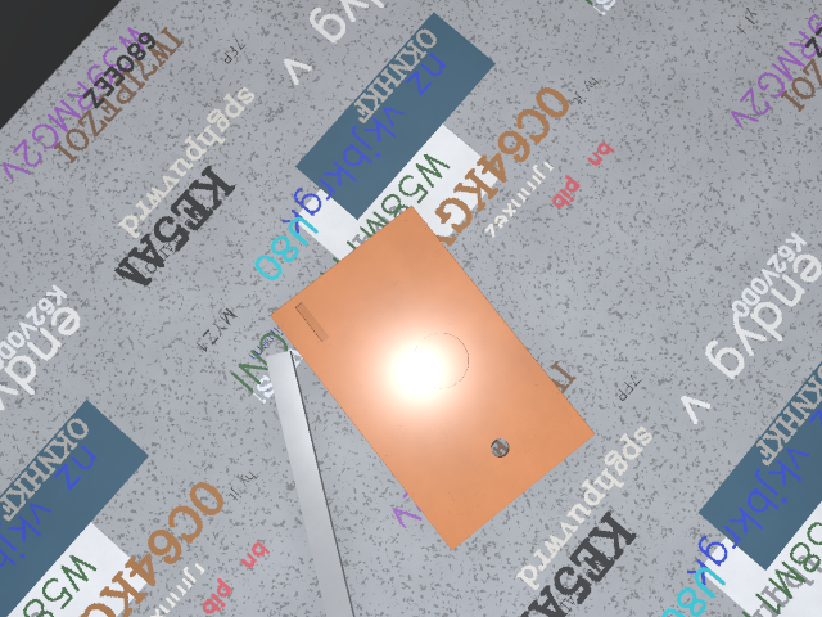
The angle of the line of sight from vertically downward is 5 deg.
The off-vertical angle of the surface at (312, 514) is 90 deg.
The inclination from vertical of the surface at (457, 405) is 90 deg.
